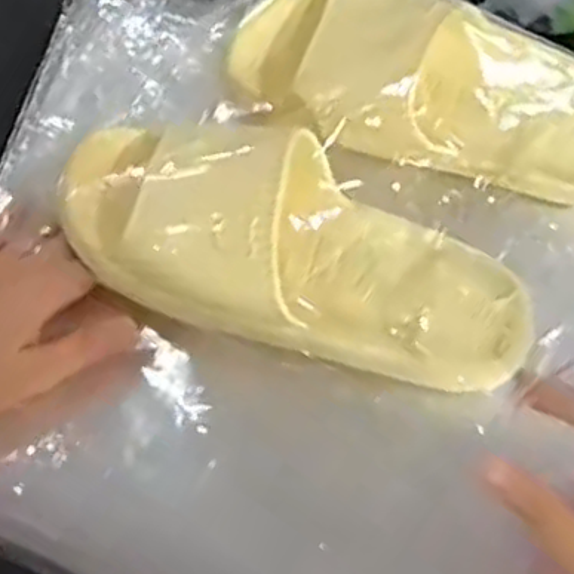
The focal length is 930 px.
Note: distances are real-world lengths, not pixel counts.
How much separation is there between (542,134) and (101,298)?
0.877 feet

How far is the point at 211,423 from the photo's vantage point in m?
0.481

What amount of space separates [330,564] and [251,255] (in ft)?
0.506

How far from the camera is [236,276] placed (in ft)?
1.516

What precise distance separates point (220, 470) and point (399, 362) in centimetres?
10.5

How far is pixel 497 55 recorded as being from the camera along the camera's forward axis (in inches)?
20.30

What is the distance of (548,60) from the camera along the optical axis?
1.721 ft

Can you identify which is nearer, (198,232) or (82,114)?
(198,232)

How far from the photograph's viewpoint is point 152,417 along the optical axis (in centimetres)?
48.5

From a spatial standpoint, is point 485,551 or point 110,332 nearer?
point 485,551

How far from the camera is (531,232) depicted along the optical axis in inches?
21.17

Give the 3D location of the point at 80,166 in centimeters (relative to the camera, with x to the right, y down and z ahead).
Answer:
(-11.6, -6.8, 52.2)

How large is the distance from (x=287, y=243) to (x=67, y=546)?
0.186 meters

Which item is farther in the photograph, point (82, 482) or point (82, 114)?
point (82, 114)

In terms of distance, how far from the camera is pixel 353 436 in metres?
0.465

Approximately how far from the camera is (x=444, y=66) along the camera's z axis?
52.5 centimetres

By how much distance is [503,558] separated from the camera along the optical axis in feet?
1.457

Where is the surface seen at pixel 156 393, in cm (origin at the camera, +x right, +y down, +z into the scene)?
(-6.9, 5.6, 49.0)

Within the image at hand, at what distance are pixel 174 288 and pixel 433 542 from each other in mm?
178

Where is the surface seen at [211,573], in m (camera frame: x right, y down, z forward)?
(-0.037, 0.139, 0.456)

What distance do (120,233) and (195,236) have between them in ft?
0.139
